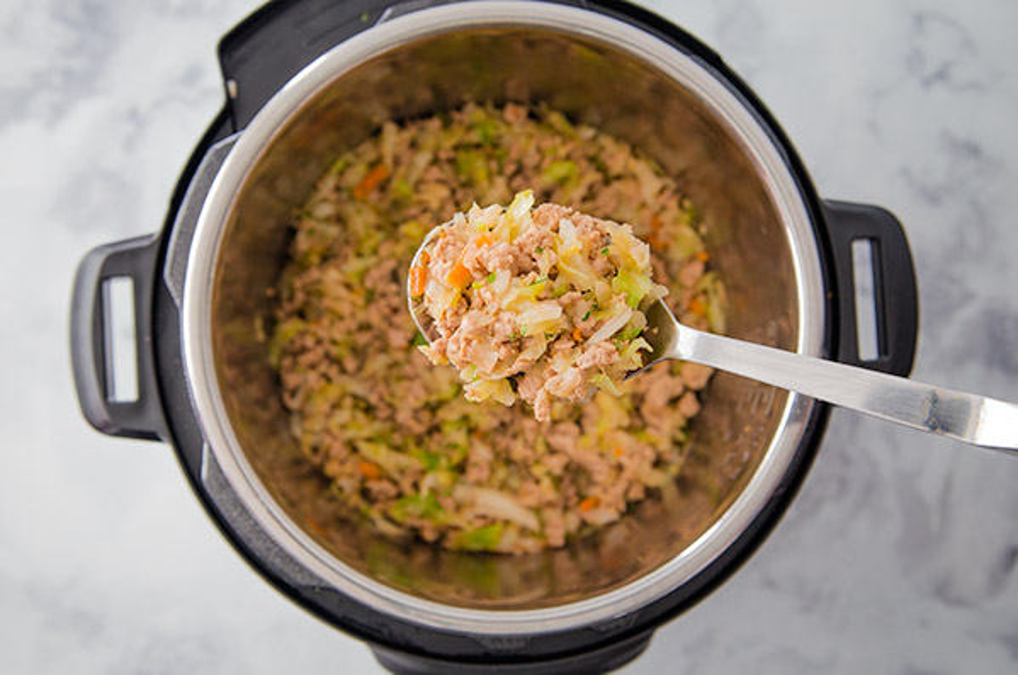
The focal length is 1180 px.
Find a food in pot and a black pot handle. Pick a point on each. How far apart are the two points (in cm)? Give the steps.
Food in pot: at (418, 402), depth: about 52.9 cm
Black pot handle: at (99, 349), depth: about 50.5 cm
Gap across the image: about 13.8 cm
Depth gap = 52.9 - 50.5 = 2.4 cm
Total distance = sqrt(gap across the image^2 + depth gap^2) = sqrt(13.8^2 + 2.4^2) = 14.0 cm
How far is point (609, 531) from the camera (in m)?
0.528
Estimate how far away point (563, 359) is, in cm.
41.2
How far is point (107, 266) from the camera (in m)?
0.498
